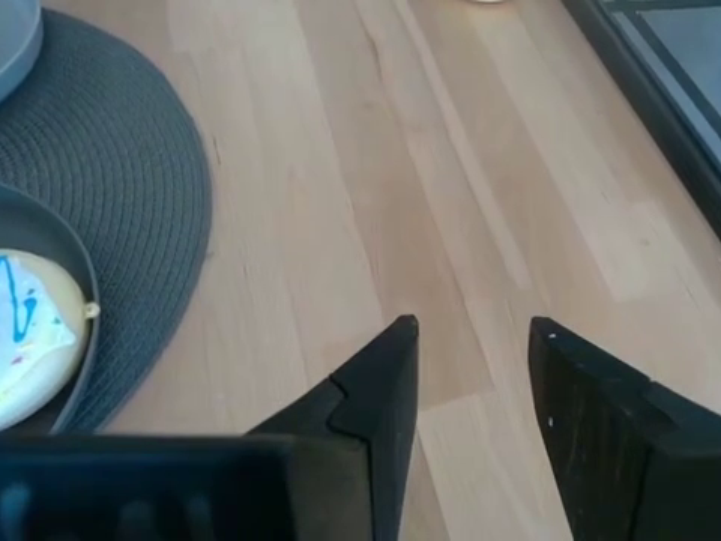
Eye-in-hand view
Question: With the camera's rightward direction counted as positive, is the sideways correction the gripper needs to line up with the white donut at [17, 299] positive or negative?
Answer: negative

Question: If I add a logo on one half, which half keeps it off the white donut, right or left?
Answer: right

